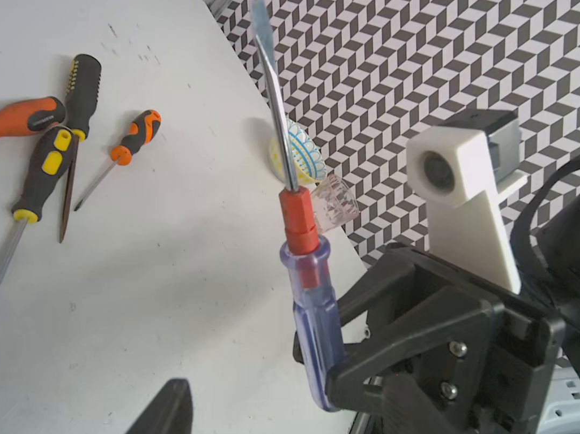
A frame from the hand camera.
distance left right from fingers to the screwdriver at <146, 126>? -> Something like 5.1 inches to the left.
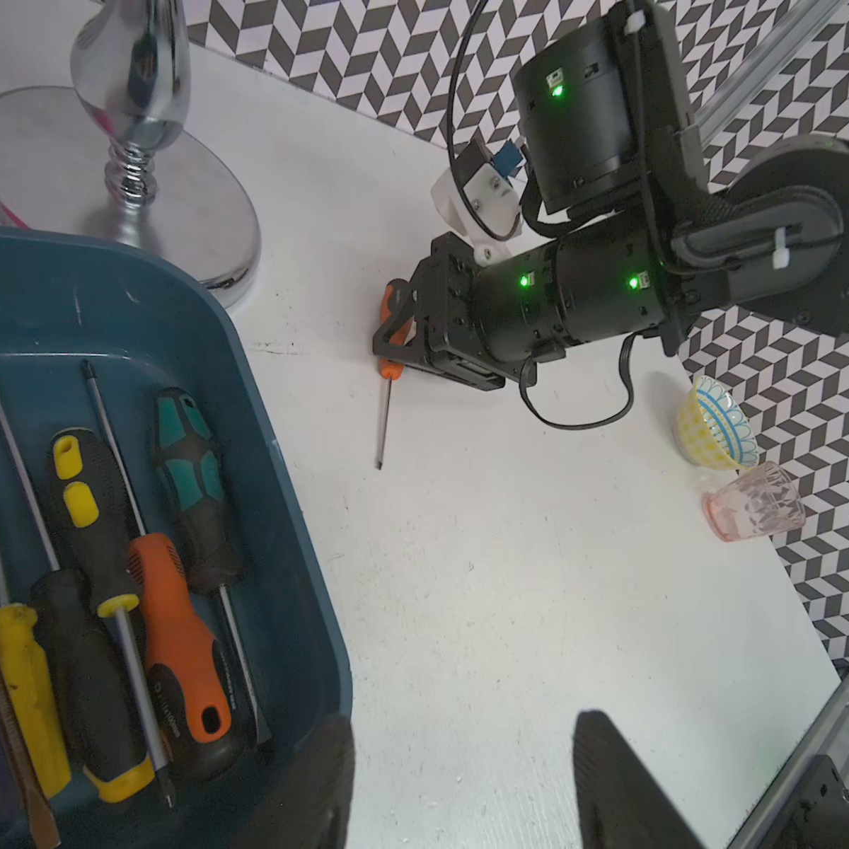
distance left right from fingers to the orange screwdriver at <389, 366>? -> Something like 1.4 inches to the left.
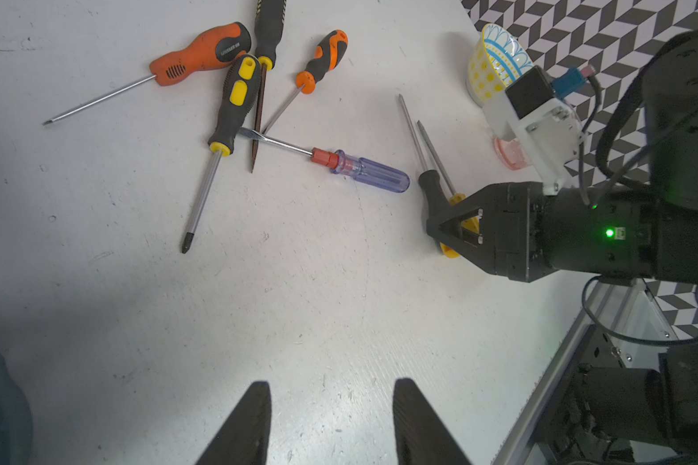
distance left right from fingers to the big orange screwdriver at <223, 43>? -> Something like 2.9 inches to the left.
